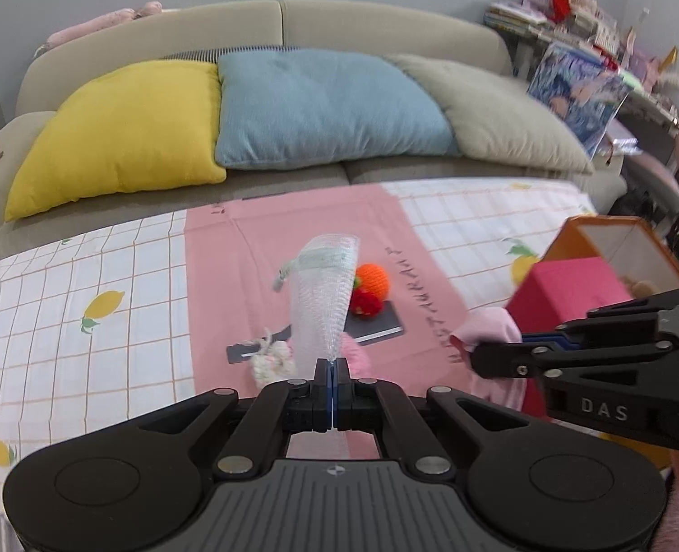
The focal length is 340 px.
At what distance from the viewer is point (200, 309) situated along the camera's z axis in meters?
0.324

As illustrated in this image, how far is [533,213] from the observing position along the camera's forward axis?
0.501 m

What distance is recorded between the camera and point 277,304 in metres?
0.337

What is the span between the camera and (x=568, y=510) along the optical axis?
0.038 m

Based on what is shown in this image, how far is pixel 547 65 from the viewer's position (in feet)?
2.446

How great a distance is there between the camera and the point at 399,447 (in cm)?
6.5

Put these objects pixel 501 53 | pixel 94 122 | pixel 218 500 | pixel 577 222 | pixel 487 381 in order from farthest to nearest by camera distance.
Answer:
pixel 501 53 → pixel 94 122 → pixel 577 222 → pixel 487 381 → pixel 218 500

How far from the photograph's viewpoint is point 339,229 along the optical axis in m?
0.420

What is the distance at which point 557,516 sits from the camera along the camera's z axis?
0.037 m

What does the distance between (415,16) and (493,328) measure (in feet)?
4.216

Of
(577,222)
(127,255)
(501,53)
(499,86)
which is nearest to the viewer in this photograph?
(577,222)

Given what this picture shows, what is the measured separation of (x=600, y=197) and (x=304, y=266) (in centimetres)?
105.0

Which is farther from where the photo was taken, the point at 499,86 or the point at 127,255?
the point at 499,86

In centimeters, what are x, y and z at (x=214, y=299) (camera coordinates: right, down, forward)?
(-13.0, 2.4, 33.3)

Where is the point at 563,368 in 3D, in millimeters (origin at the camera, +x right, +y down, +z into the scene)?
(89, 36, 109)

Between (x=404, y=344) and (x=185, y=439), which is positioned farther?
(x=404, y=344)

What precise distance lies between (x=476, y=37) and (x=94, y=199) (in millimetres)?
1400

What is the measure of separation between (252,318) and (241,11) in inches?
40.73

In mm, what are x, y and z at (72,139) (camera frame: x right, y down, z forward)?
(-429, -226, 383)

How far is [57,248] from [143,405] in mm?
301

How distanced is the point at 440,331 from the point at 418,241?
136 mm

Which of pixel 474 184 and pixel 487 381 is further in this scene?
pixel 474 184

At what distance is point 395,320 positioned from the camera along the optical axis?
13.24 inches
